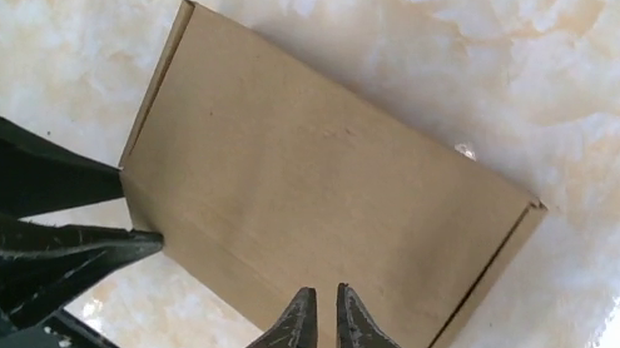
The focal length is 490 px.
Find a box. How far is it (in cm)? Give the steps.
Pixel: (279, 185)
Endpoints: (243, 313), (366, 102)
Size in the image = √((366 − 243)² + (313 − 102)²) = 244 px
Actual size ≈ 11.4 cm
Depth = focal length × actual size / size in the image = 490 × 11.4 / 244 = 22.9 cm
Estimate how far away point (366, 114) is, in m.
0.198
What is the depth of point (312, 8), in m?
0.258
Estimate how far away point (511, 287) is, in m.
0.234
